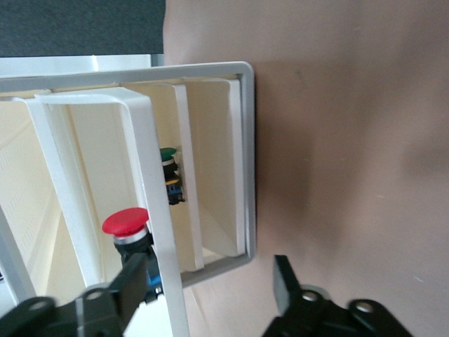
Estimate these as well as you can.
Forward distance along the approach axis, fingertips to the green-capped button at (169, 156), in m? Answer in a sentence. Along where the gripper points, the separation between its tips and the green-capped button at (169, 156) is 0.218 m.
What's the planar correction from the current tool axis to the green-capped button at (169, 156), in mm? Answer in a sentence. In the end effector's frame, pointing the fingers straight at the green-capped button at (169, 156) calls for a shift of 69 mm left and 64 mm up.
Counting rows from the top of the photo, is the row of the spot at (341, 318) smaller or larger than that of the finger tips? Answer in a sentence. The row number is larger for the spot at (341, 318).
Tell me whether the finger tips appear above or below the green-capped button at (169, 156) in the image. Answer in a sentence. In the image, the finger tips are below the green-capped button at (169, 156).
